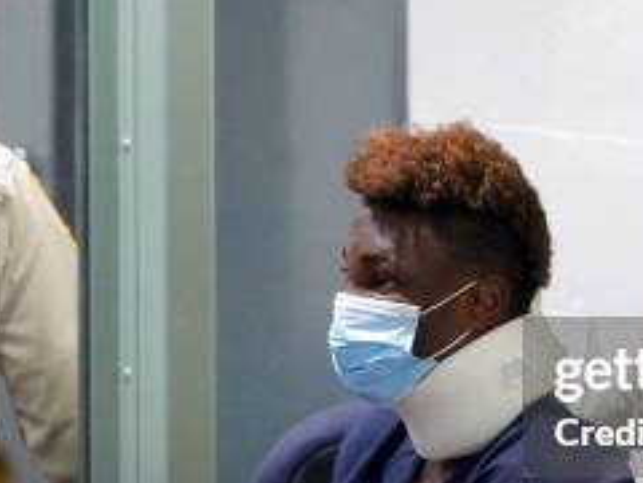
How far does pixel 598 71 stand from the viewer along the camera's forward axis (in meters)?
10.7

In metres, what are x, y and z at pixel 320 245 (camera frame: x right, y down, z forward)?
(0.00, 0.01, 10.63)

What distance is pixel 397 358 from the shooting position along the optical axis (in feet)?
35.0

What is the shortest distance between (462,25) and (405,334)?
52 centimetres

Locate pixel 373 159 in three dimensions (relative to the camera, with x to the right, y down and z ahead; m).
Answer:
(0.09, -0.13, 10.60)

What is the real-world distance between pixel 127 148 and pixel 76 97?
0.43 ft

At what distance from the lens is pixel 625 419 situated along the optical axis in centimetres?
1102

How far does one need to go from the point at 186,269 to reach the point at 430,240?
0.49 m

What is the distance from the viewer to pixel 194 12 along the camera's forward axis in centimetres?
1035

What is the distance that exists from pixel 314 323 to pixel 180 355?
29 centimetres

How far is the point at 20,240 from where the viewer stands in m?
10.3

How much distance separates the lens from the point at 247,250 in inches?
414

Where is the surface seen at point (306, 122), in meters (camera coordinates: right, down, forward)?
(-0.02, -0.19, 10.56)

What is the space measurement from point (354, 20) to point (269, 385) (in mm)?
616

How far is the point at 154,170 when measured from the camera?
10.4 metres

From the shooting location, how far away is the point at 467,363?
10.7 m

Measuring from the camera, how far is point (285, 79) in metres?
10.5

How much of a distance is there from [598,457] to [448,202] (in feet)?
1.88
